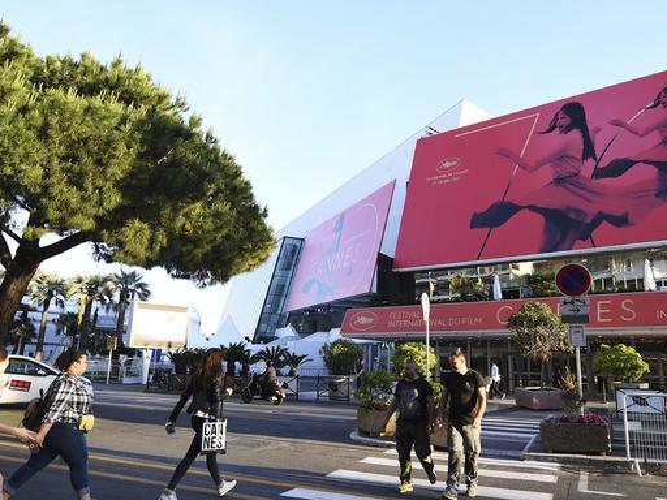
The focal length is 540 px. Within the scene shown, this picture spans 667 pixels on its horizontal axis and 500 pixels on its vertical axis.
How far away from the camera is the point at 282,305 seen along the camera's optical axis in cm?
5584

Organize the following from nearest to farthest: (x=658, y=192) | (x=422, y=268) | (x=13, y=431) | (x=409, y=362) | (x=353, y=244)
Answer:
(x=13, y=431), (x=409, y=362), (x=658, y=192), (x=422, y=268), (x=353, y=244)

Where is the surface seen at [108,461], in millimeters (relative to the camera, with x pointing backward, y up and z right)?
(-7720, -2916, -3062)

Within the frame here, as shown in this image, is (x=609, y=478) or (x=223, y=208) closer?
(x=609, y=478)

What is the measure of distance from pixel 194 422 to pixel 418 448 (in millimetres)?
2510

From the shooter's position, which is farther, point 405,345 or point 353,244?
point 353,244

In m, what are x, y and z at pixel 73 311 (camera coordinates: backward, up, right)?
(-73.31, -8.06, -33.50)

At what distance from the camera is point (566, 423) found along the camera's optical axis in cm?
855

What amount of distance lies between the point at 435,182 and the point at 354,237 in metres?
10.0

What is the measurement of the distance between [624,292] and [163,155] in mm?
18796

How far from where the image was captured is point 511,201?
30009 mm

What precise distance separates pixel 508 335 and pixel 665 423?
17.3 meters

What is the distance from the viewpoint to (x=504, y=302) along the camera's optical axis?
24.2 m

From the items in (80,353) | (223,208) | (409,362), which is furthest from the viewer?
(223,208)

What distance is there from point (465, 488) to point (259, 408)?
12286 mm

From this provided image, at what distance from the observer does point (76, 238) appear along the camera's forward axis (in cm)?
1615

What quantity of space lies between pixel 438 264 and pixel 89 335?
135 feet

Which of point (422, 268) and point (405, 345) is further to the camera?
point (422, 268)

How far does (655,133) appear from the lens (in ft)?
86.5

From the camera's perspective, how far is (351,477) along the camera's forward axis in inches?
277

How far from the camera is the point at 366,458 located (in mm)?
8413

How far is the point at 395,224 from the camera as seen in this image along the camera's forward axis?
44914mm

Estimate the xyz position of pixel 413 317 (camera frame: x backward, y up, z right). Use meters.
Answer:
(-28.11, -3.51, 4.27)
